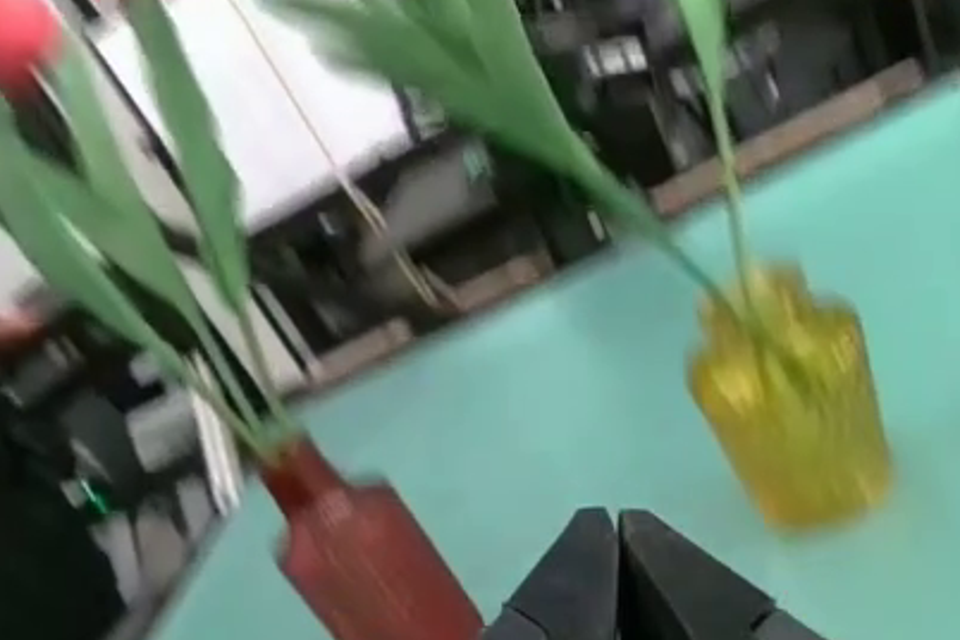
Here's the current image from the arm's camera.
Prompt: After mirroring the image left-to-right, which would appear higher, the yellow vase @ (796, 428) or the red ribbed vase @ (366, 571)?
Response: The yellow vase.

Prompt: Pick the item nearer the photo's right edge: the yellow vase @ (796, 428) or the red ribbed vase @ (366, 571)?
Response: The yellow vase.

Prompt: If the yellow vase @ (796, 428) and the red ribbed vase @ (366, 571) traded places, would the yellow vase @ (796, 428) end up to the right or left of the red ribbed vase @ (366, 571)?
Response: Left.

